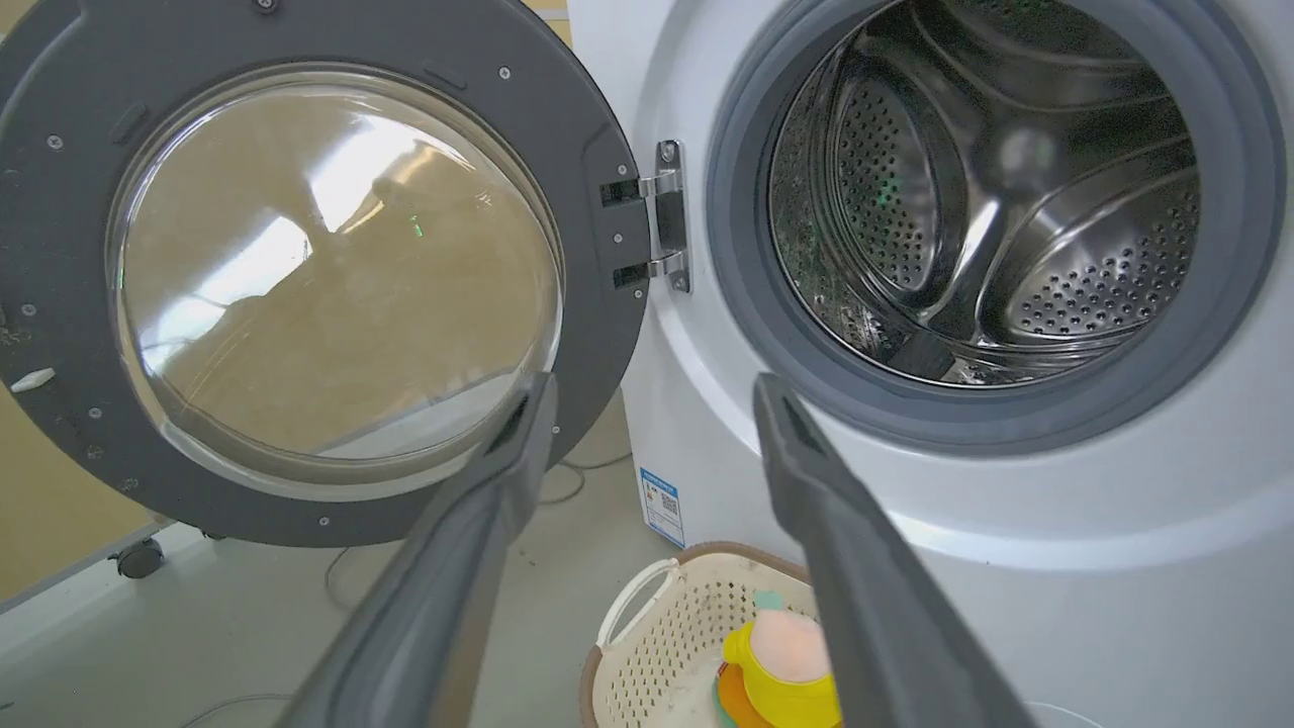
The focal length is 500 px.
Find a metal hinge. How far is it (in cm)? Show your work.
Pixel: (658, 188)
Edges: (658, 143), (667, 277)
Size in the image = sqrt((667 - 658)^2 + (277 - 143)^2) = 134 px
Real size: about 12.1 cm
Depth = focal length * real size / size in the image = 500 * 12.1 / 134 = 45.1 cm
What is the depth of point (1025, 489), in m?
0.34
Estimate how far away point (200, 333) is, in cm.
32.9
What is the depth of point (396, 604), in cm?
6.2
